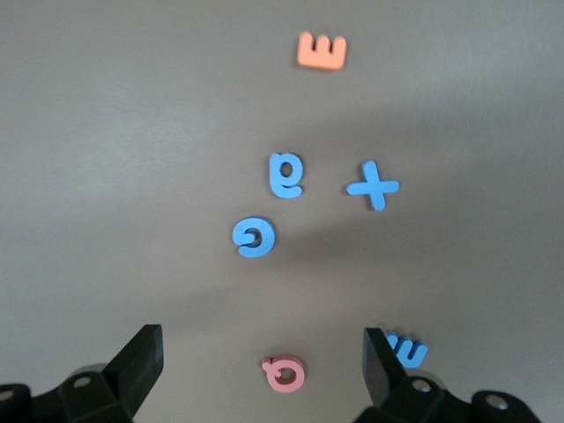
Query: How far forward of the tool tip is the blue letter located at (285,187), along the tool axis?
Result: About 10.0 cm.
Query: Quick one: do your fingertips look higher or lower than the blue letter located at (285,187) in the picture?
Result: Lower.
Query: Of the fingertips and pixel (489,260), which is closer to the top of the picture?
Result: Pixel (489,260).
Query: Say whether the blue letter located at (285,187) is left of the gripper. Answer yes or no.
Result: no
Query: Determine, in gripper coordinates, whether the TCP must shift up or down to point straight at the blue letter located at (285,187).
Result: Up.
